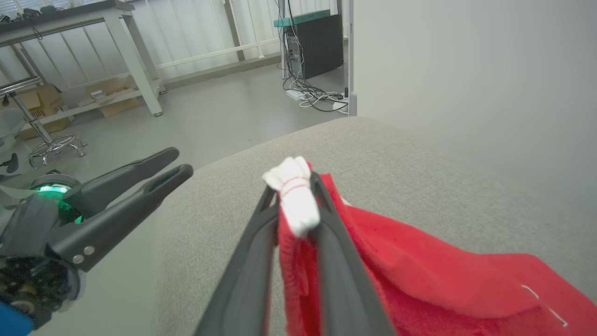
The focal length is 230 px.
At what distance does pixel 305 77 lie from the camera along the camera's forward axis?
2.071 metres

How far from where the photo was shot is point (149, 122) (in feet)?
6.739

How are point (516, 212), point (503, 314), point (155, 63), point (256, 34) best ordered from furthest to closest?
point (256, 34) → point (155, 63) → point (516, 212) → point (503, 314)

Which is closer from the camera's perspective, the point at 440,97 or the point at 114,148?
the point at 440,97

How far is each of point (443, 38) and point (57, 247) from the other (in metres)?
0.781

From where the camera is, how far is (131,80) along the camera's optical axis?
248.7 cm

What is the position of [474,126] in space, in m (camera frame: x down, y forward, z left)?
(-0.100, 0.578, -0.464)

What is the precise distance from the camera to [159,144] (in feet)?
5.400

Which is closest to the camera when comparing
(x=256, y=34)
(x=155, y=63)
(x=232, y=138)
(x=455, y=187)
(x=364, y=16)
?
(x=455, y=187)

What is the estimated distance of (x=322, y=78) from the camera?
81.21 inches

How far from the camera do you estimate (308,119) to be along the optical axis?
146.9 centimetres

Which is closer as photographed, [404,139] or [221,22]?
[404,139]

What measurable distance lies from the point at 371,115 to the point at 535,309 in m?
0.863

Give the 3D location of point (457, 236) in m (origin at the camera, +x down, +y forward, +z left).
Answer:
(0.078, 0.241, -0.174)

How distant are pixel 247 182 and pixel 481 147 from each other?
1.977 feet

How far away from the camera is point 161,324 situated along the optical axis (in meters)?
0.227

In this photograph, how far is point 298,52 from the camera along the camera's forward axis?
197.2 centimetres

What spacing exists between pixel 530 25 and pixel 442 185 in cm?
40.5

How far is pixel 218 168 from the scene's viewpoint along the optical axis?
448 millimetres

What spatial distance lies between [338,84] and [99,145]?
2.049 metres

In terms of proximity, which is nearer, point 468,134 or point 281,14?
point 468,134

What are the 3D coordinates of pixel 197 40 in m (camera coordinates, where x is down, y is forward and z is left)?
(-1.472, 2.663, 1.177)

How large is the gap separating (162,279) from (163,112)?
2363mm
